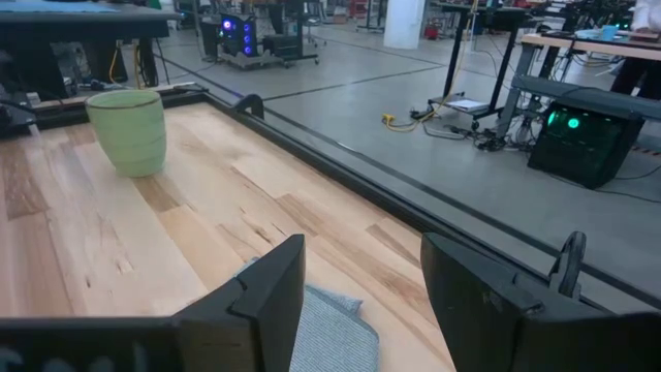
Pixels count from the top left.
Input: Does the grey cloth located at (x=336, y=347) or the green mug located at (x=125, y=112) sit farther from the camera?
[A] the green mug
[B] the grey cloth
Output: A
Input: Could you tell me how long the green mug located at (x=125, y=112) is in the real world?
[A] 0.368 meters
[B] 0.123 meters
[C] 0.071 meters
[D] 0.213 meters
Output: B
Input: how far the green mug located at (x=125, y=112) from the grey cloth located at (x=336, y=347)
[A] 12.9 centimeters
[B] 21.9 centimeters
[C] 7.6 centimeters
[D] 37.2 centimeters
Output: D
